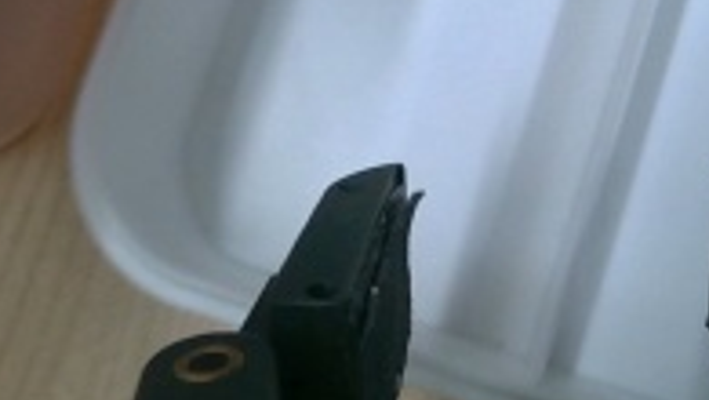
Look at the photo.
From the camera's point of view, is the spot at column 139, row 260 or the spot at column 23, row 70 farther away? The spot at column 23, row 70
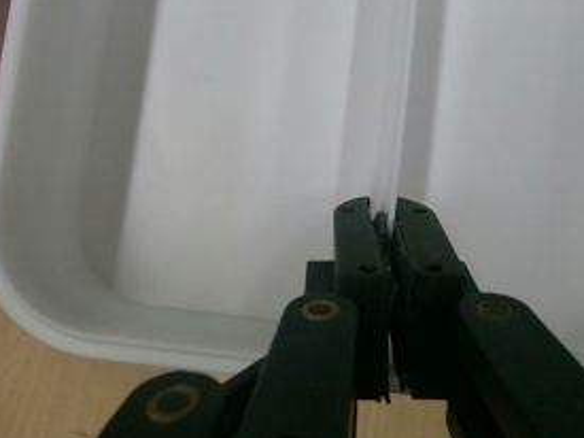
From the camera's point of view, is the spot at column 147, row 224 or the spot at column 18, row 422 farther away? The spot at column 18, row 422
